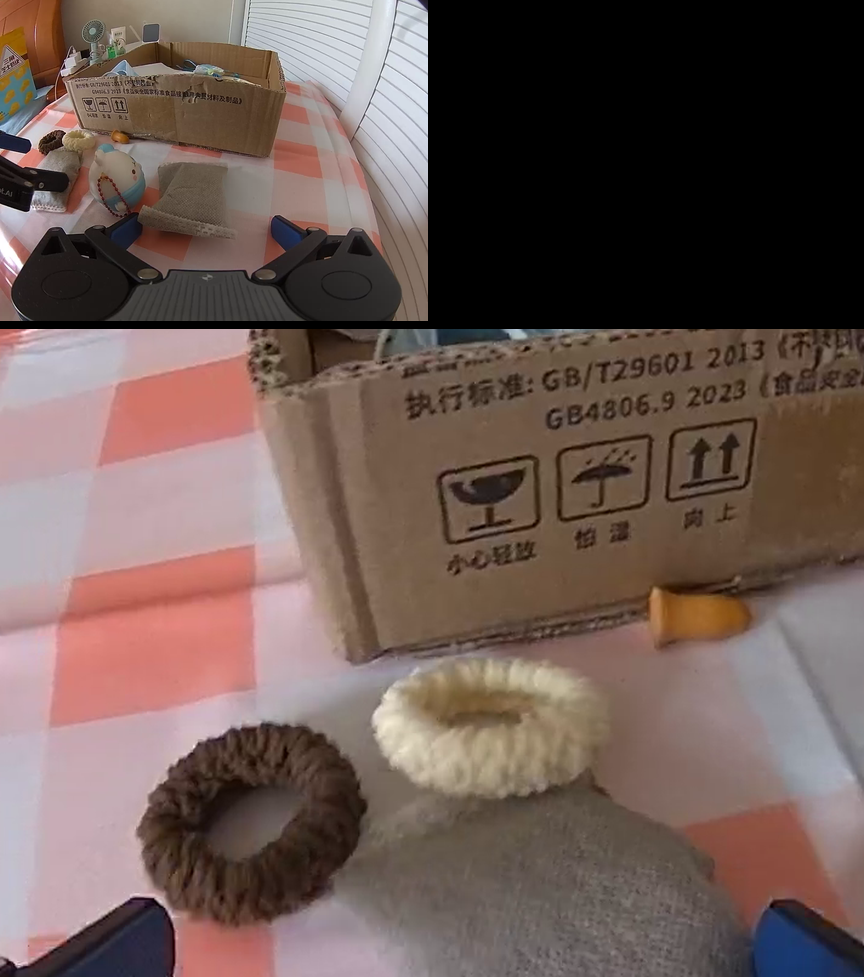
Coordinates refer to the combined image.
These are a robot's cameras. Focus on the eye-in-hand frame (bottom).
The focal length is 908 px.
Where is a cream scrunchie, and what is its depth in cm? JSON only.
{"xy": [488, 724], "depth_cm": 18.1}
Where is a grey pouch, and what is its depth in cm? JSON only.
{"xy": [548, 972], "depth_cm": 14.6}
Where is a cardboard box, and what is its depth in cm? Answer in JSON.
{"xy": [719, 464], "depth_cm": 18.4}
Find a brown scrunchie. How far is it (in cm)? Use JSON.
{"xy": [252, 827], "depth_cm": 18.2}
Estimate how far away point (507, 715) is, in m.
0.183
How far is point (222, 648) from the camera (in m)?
0.220
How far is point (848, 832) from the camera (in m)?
0.175
